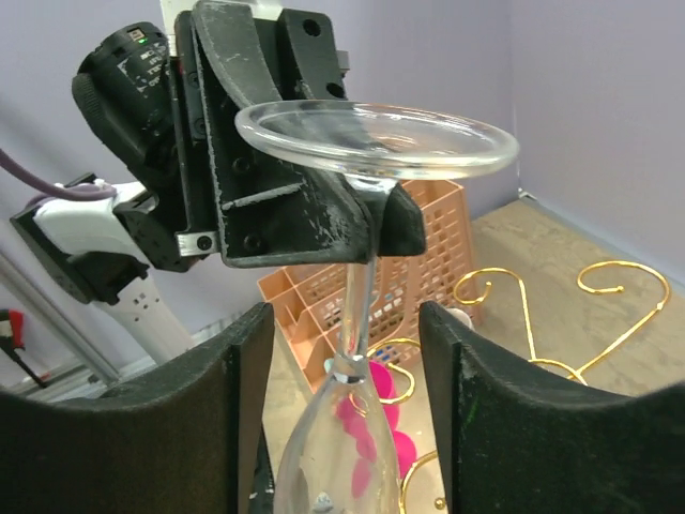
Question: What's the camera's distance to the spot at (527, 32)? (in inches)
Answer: 30.9

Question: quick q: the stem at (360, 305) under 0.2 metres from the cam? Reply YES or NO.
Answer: YES

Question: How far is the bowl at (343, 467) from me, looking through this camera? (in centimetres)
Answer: 14.2

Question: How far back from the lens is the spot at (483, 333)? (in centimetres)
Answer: 72.4

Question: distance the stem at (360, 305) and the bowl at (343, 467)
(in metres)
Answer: 0.060

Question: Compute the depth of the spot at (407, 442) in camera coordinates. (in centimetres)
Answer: 60.8

